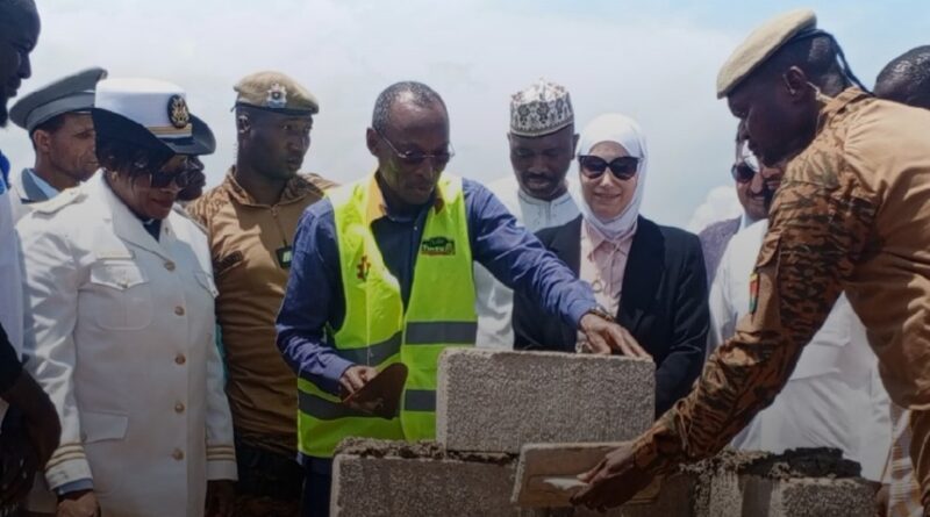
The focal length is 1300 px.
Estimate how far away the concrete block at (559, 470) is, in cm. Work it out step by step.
Endpoints: (524, 445), (621, 445)
True span ≈ 27.3 cm
Span in pixels = 621 − 524 = 97 px
Distance = focal length × true span / span in pixels = 1300 × 27.3 / 97 = 365.9 cm
